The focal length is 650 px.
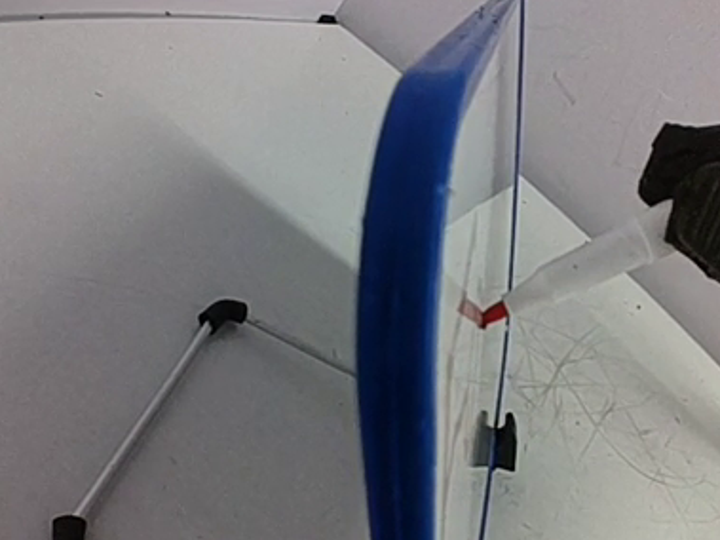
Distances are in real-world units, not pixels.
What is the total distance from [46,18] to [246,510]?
17.26 inches

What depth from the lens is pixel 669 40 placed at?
658mm

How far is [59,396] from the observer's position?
23.0 cm

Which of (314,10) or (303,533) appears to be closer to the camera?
(303,533)

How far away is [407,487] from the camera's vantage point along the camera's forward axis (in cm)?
5.4

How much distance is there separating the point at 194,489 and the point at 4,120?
0.239 m

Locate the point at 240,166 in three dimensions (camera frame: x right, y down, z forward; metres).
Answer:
(-0.081, -0.070, 0.427)

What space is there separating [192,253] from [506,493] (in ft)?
0.693

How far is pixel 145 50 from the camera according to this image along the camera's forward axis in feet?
1.564

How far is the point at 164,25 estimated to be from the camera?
0.529 metres

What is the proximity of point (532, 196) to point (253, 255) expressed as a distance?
44.3cm

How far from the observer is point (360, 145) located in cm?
55.7

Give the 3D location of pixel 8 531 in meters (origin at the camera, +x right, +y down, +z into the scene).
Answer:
(-0.118, 0.083, 0.181)

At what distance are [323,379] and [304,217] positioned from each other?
137 mm

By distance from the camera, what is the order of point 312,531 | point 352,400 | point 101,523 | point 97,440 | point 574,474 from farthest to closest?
point 574,474 → point 352,400 → point 312,531 → point 97,440 → point 101,523

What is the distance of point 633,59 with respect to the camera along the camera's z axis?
0.685 meters

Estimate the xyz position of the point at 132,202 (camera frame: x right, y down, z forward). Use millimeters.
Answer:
(-125, -38, 340)

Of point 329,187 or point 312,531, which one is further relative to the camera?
point 329,187

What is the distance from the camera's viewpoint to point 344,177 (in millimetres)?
495

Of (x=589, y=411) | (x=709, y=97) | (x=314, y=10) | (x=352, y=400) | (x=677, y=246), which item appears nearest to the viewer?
(x=677, y=246)

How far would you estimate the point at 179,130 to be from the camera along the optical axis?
420 millimetres

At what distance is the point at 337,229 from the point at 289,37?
0.330 m

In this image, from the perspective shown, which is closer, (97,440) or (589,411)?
(97,440)
